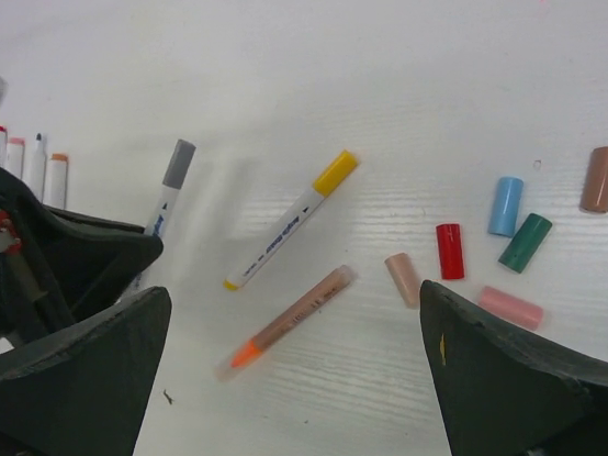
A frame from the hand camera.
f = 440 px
1. I want the one farther from the camera, the spot at pixel (530, 286) or the orange-tipped pen located at (293, 319).
(A) the orange-tipped pen located at (293, 319)
(B) the spot at pixel (530, 286)
A
2. Work out how far the spot at pixel (37, 446) is from the camera's viewpoint.
(A) 5 inches
(B) 3 inches
B
3. Estimate the camera's range to the yellow-capped pen located at (293, 218).
(A) 22 inches
(B) 5 inches
(C) 11 inches
C
4. Find the distance between the orange-tipped pen located at (293, 319) and the spot at pixel (37, 446).
(A) 16 inches
(B) 8 inches
(C) 4 inches
(D) 2 inches
B
5. Work out which of the spot at pixel (355, 366) and the spot at pixel (586, 384) is closer to the camera.
(A) the spot at pixel (586, 384)
(B) the spot at pixel (355, 366)
A
6. I want to know how far the spot at pixel (509, 247) is from the camera.
(A) 2 inches
(B) 4 inches
(C) 9 inches
C
7. Which object, the spot at pixel (45, 200) or the spot at pixel (477, 336), has more distance to the camera?
(A) the spot at pixel (45, 200)
(B) the spot at pixel (477, 336)
A
